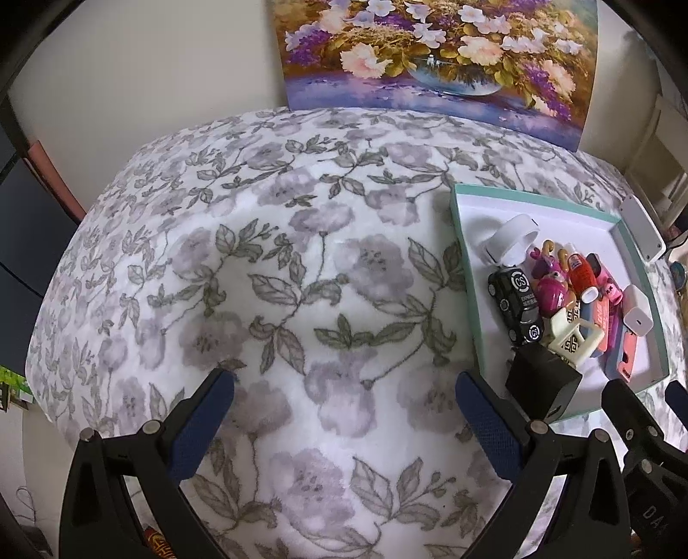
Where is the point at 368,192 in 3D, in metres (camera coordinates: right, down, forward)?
(0.029, -0.117, 0.283)

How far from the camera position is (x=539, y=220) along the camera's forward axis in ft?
0.795

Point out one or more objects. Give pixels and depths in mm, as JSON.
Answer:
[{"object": "tray", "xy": [471, 275], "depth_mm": 191}]

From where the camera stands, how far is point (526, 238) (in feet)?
0.682

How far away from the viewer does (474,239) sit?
237 millimetres

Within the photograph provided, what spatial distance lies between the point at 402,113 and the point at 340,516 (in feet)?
1.783

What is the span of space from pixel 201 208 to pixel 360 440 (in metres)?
0.331

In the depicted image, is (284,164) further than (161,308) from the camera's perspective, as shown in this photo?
Yes

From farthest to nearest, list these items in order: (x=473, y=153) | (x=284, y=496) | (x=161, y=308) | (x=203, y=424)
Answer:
(x=473, y=153) > (x=161, y=308) > (x=284, y=496) > (x=203, y=424)

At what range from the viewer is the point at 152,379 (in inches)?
8.10

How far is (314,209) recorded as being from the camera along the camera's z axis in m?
0.279

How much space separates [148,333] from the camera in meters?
0.230

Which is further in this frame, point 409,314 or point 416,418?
point 409,314

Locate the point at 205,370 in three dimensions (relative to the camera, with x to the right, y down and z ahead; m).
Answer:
(-0.123, 0.067, 0.207)

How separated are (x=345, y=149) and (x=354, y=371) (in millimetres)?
291

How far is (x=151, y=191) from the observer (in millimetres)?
361

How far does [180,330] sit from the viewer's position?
8.94 inches

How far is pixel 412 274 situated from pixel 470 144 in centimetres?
26.1
